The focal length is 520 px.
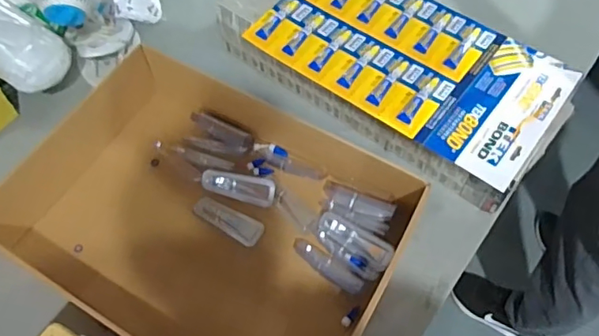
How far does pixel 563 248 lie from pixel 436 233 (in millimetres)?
406

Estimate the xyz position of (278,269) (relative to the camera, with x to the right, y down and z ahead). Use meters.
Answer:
(-0.029, 0.139, 0.713)

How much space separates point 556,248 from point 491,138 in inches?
18.78

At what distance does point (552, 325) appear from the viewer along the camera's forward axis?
111.7cm

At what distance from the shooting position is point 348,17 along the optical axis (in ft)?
2.53

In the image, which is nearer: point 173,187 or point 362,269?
point 362,269

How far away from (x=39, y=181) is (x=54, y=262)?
0.372 ft

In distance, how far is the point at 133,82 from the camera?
0.79m

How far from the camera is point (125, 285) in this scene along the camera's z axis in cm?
70.9

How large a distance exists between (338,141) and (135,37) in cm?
40.9

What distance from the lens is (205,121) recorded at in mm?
805

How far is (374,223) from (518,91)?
0.26 m

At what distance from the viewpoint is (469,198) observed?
0.73 m

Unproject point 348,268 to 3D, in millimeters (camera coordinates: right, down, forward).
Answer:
(66, 134, 693)

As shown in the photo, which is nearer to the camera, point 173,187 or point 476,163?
point 476,163

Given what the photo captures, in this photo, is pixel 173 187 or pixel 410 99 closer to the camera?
pixel 410 99

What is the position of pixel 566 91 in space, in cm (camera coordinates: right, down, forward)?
(35.6, -10.3, 69.7)

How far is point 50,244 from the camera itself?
73.0cm

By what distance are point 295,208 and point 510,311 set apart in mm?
814

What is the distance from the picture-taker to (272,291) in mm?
698

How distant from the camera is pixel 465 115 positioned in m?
0.68
